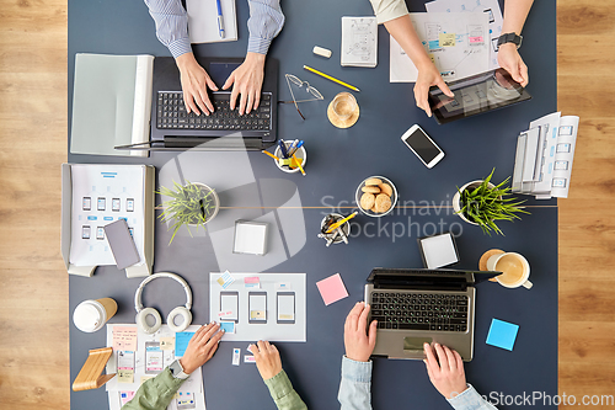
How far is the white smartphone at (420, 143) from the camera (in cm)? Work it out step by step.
Edge pixels: (407, 130), (438, 162)
Real span across the line of sight ≈ 17.4 cm
Span in the image = √((438 − 407)² + (162 − 130)²) = 45 px
Focal length ≈ 310 px
Distance = focal length × real span ÷ span in the image = 310 × 17.4 ÷ 45 = 119.9 cm
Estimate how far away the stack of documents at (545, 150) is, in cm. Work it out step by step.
Edge pixels: (554, 112), (541, 199)
Real span across the line of sight ≈ 29.4 cm
Span in the image = √((554 − 541)² + (199 − 112)²) = 88 px
Distance = focal length × real span ÷ span in the image = 310 × 29.4 ÷ 88 = 103.6 cm
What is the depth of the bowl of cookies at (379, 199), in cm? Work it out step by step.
Edge pixels: (355, 196), (398, 196)
Real span across the line of sight ≈ 15.9 cm
Span in the image = 398 − 355 = 43 px
Distance = focal length × real span ÷ span in the image = 310 × 15.9 ÷ 43 = 114.6 cm
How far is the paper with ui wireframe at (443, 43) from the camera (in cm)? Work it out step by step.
Edge pixels: (389, 47), (490, 47)
Real span across the line of sight ≈ 39.4 cm
Span in the image = 490 − 389 = 101 px
Distance = focal length × real span ÷ span in the image = 310 × 39.4 ÷ 101 = 120.9 cm
